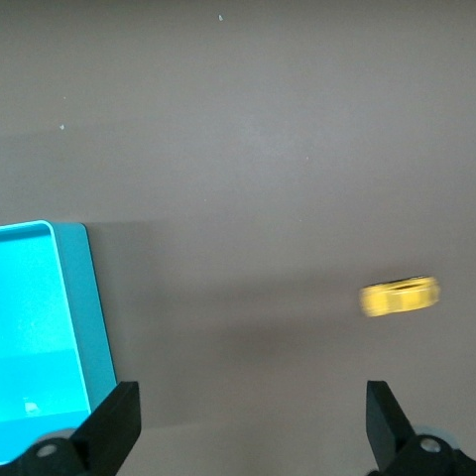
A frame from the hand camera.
If this photo were printed and then turned round through a half circle, which side would the car be on, right or left?
A) right
B) left
B
If a marble started at the car and rolled straight toward the left edge of the photo, would it cross the photo's centre line?
A) yes
B) no
A
